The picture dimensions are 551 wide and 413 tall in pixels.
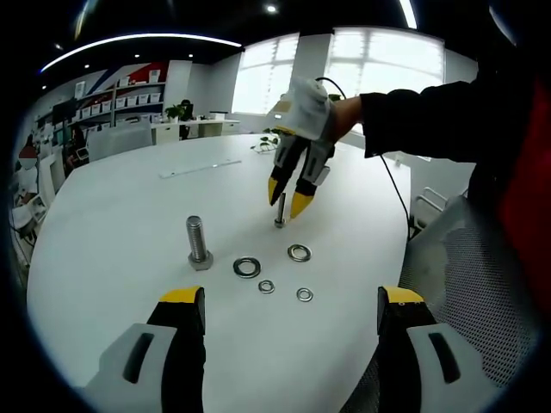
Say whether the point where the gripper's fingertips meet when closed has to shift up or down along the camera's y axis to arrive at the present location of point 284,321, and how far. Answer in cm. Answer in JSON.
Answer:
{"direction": "down", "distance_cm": 5.9}

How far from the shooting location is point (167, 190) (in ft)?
1.230

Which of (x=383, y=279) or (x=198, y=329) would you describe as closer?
(x=198, y=329)

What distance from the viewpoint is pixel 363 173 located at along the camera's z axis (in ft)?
2.629

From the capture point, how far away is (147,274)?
174 mm

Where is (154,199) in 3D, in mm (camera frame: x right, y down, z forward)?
(-290, -24, 333)

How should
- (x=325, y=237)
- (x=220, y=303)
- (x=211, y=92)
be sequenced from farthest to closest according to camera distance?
1. (x=211, y=92)
2. (x=325, y=237)
3. (x=220, y=303)

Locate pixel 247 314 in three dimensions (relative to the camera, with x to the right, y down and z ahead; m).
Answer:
(-0.039, 0.110, 0.167)

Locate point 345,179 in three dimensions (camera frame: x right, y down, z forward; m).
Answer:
(0.230, -0.114, 0.648)

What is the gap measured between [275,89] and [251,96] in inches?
27.68

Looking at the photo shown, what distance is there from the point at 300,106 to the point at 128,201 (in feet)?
1.324

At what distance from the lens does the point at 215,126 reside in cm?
308.1

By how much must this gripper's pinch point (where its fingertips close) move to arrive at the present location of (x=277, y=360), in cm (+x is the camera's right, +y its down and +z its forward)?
(-1.0, 8.1, 1.0)

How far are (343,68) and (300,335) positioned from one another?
3065 mm

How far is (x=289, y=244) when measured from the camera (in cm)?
28.0

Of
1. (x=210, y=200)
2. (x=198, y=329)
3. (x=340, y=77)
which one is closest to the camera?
(x=198, y=329)

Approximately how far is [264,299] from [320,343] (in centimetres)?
8.0

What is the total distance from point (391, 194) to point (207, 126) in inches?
133.33

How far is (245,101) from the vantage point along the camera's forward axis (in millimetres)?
3560

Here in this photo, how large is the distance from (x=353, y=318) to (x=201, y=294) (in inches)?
6.66

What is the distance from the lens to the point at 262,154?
79.5cm

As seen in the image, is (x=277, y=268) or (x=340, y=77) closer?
(x=277, y=268)

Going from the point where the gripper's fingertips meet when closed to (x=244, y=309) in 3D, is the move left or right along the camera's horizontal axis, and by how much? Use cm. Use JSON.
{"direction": "left", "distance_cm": 4.7}

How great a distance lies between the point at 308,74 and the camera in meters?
2.380

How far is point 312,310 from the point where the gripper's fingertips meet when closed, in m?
0.091

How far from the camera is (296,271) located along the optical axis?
234 millimetres
